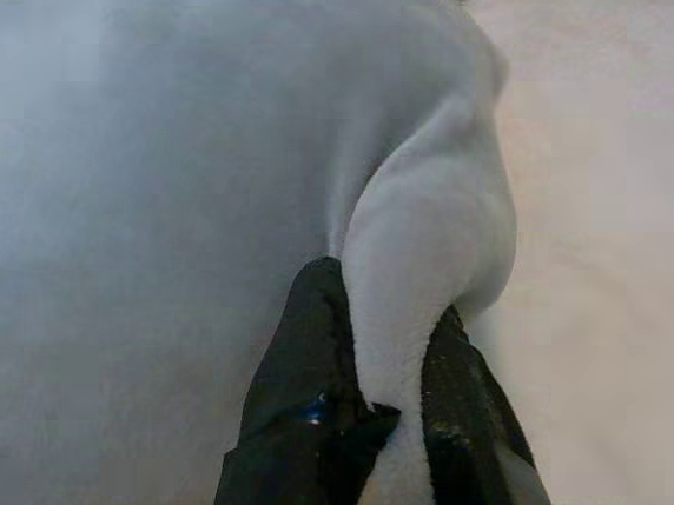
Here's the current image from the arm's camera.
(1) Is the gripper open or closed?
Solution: Closed on a fold of fabric
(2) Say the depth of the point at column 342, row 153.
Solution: 4 inches
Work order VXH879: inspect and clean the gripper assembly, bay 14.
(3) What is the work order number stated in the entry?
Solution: VXH879
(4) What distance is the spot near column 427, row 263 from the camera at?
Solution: 3 inches
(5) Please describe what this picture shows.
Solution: The picture shows two dark gripper fingers pinching a fold of soft, pale grey fabric, with a light beige surface visible to the right.
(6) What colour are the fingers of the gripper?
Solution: Black
